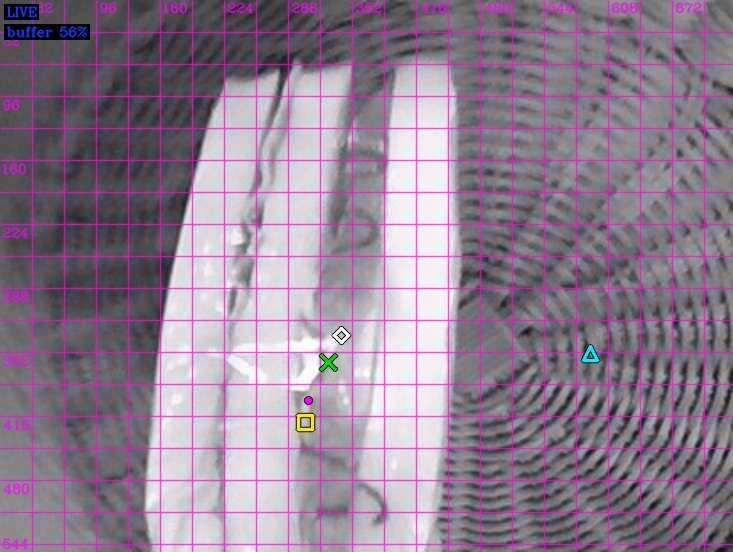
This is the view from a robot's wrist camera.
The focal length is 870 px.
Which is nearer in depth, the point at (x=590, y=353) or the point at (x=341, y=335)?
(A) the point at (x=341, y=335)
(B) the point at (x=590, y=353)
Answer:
(A)
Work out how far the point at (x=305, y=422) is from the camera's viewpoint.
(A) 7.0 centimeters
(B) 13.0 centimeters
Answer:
(B)
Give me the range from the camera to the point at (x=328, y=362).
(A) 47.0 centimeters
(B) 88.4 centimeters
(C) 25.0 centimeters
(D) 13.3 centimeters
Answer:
(D)
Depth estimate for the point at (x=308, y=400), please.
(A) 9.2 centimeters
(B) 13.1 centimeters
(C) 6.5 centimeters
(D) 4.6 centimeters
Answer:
(B)
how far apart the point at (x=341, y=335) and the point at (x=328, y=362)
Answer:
0.5 centimeters.
